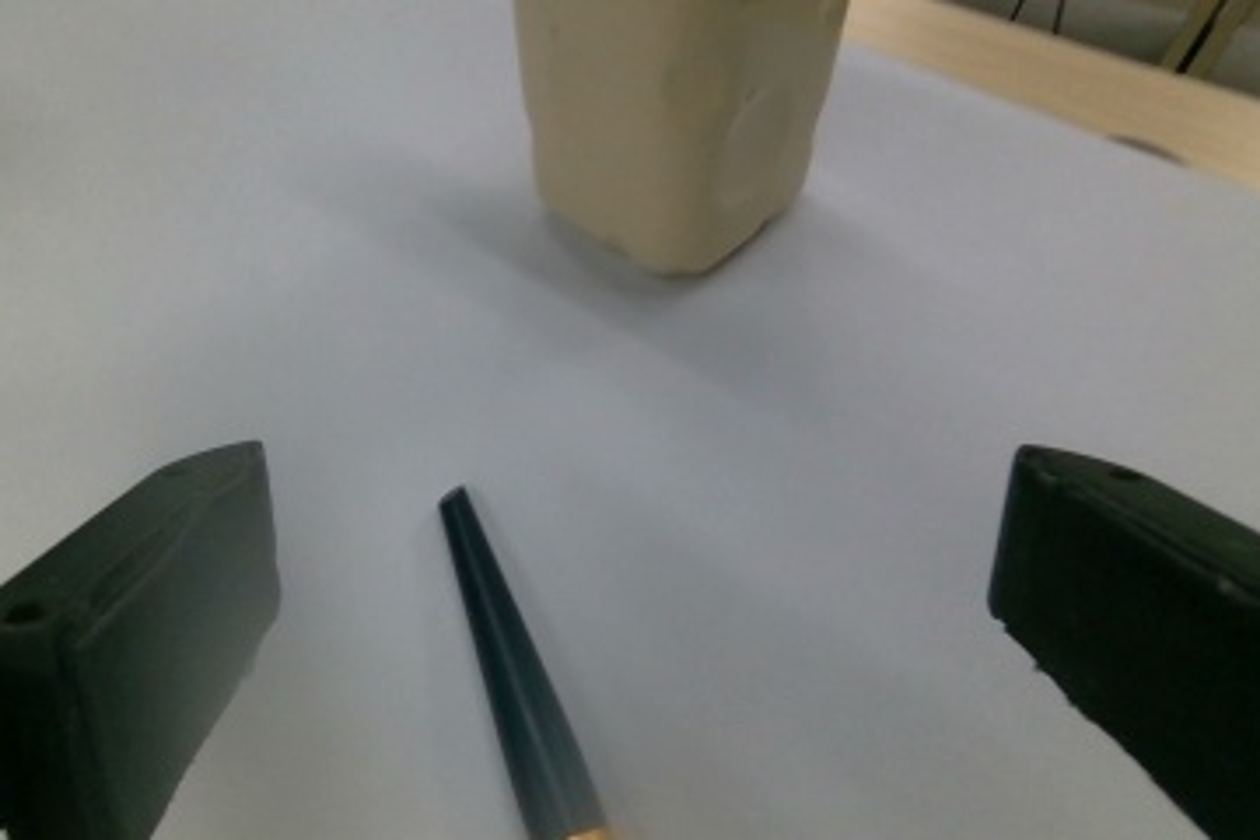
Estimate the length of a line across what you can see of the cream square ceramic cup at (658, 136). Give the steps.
Actual span ≈ 9.1 cm
Edges: (533, 136), (810, 136)
Span in pixels = 810 − 533 = 277 px
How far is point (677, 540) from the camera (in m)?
0.208
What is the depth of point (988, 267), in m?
0.259
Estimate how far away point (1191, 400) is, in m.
0.222
